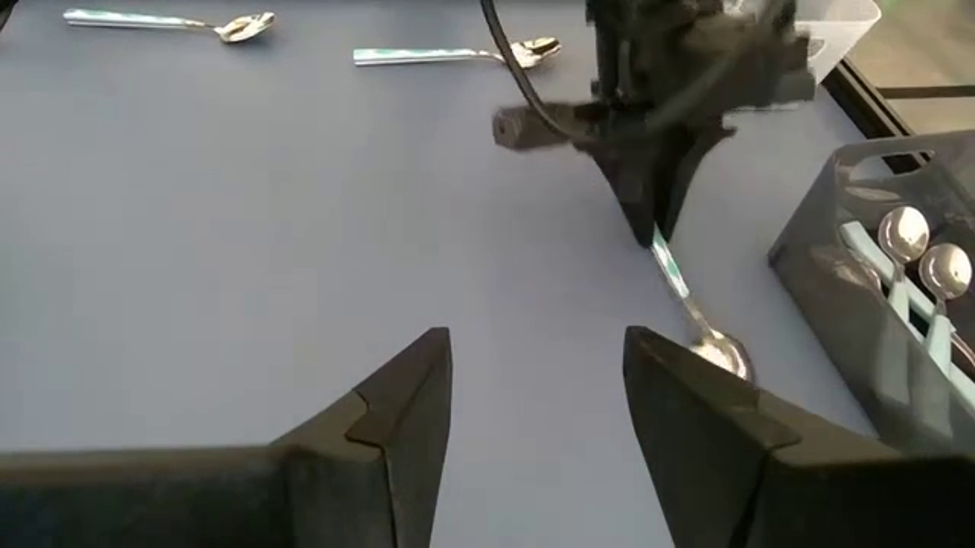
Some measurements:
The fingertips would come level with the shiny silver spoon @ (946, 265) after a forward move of 0.204 m.
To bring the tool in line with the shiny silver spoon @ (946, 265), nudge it right.
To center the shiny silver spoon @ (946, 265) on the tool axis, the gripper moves 0.285 m to the right and 0.050 m down.
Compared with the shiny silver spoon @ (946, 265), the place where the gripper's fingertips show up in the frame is lower.
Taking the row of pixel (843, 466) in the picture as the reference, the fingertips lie above it.
